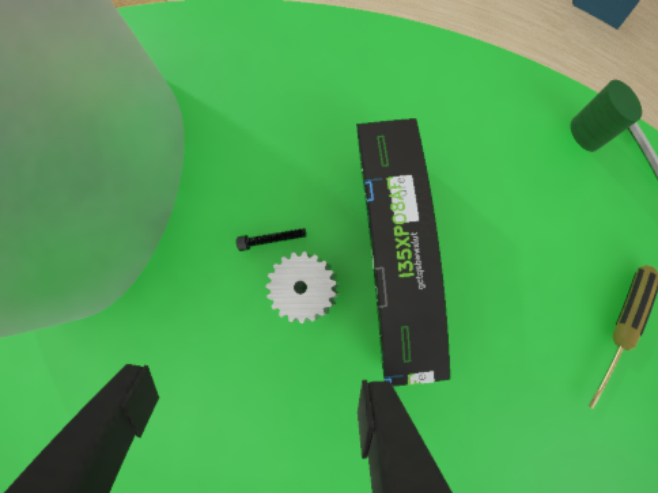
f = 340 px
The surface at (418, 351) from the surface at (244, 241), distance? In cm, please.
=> Around 9.7 centimeters
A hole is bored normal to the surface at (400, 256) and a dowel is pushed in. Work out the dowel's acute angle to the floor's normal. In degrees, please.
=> Around 0°
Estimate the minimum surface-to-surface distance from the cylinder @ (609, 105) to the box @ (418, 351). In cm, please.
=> Around 10.5 centimeters
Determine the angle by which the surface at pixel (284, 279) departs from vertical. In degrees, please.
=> Around 90°
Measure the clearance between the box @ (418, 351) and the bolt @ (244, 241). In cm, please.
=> Around 3.0 centimeters
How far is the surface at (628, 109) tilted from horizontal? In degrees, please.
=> Around 1°
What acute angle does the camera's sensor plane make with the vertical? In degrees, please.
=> Around 79°
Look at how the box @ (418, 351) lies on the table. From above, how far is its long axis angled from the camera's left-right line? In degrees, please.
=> Around 85°
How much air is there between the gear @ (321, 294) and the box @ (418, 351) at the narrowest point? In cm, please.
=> Around 1.7 centimeters
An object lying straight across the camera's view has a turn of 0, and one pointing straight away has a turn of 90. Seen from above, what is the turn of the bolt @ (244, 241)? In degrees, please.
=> Around 8°
